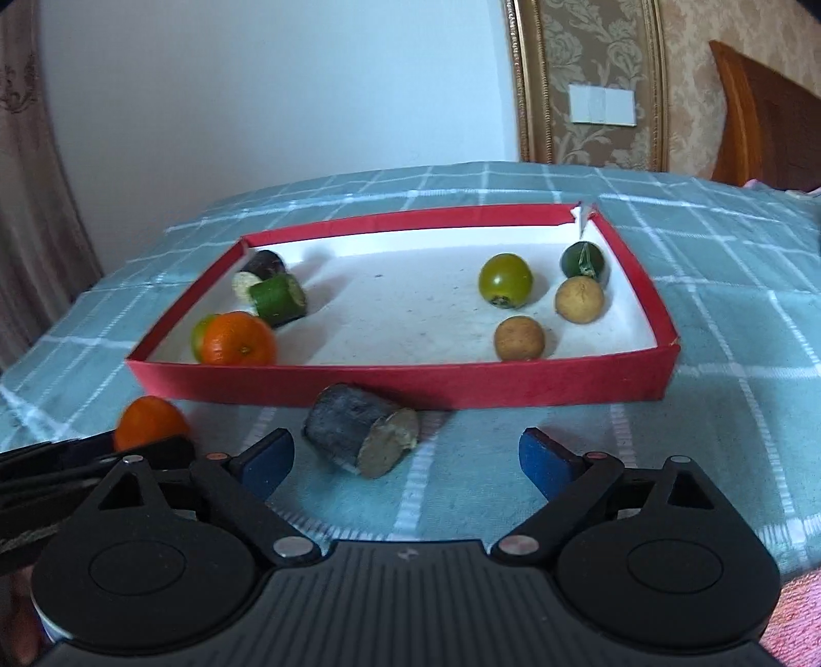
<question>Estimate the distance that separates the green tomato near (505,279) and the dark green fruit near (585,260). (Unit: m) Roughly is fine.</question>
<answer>0.06 m</answer>
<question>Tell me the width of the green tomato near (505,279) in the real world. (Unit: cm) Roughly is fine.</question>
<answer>3 cm</answer>
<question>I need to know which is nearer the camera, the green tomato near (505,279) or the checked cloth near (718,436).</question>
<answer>the checked cloth</answer>
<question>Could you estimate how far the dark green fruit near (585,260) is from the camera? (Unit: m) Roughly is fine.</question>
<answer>0.22 m</answer>
